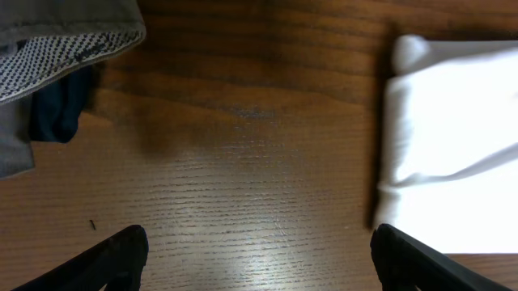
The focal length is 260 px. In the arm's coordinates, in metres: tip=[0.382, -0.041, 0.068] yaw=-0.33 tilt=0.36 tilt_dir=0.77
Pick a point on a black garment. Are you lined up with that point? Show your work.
Black garment: at (60, 98)
Where the gripper would land: (238, 181)
Gap right in the picture: about -0.083 m
Gap up in the picture: about 0.051 m
Picture right, in the arm's axes = (cos(yaw), sin(yaw)) = (cos(-0.33), sin(-0.33)) = (0.946, -0.324)
Picture up, in the arm's axes = (-sin(yaw), cos(yaw)) = (0.324, 0.946)
Move = gap right * picture right + gap up * picture up = -0.083 * (0.946, -0.324) + 0.051 * (0.324, 0.946) = (-0.062, 0.075) m
Target = tip + move = (0.382, -0.041) + (-0.062, 0.075) = (0.320, 0.034) m
Length of the move = sqrt((-0.062)^2 + 0.075^2) = 0.097 m
Lined up (within 0.02 m)? 0.097 >= 0.02, so no
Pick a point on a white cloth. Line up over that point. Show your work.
White cloth: at (448, 183)
Where the gripper would land: (238, 181)
Gap right in the picture: about 0.159 m
Gap up in the picture: about -0.008 m
Picture right, in the arm's axes = (cos(yaw), sin(yaw)) = (cos(-0.33), sin(-0.33)) = (0.946, -0.324)
Picture up, in the arm's axes = (-sin(yaw), cos(yaw)) = (0.324, 0.946)
Move = gap right * picture right + gap up * picture up = 0.159 * (0.946, -0.324) + (-0.008) * (0.324, 0.946) = (0.148, -0.059) m
Target = tip + move = (0.382, -0.041) + (0.148, -0.059) = (0.530, -0.100) m
Length of the move = sqrt(0.148^2 + (-0.059)^2) = 0.159 m
Lined up before the move (within 0.02 m)? 0.159 >= 0.02, so no
